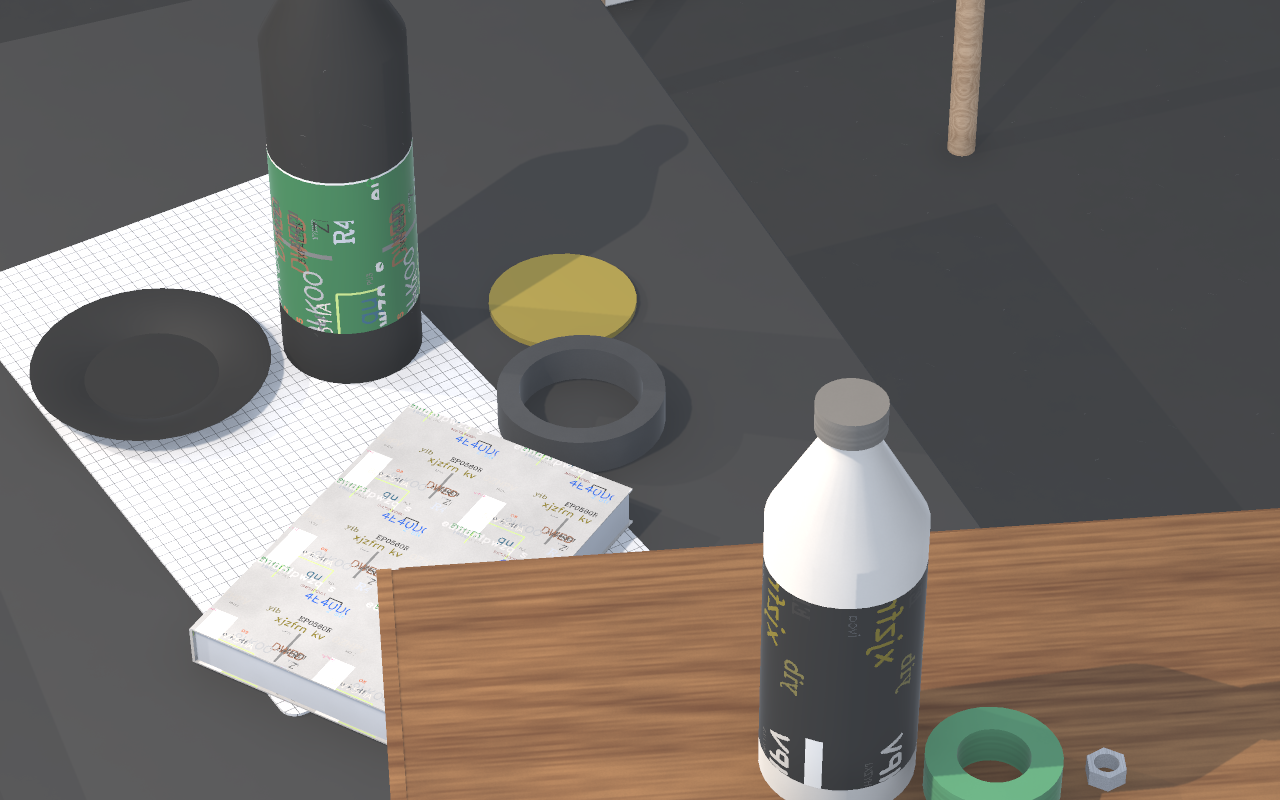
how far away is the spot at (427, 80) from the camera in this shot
~8.4 feet.
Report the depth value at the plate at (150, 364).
~7.6 feet.
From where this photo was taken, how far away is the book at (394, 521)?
~7.2 feet.
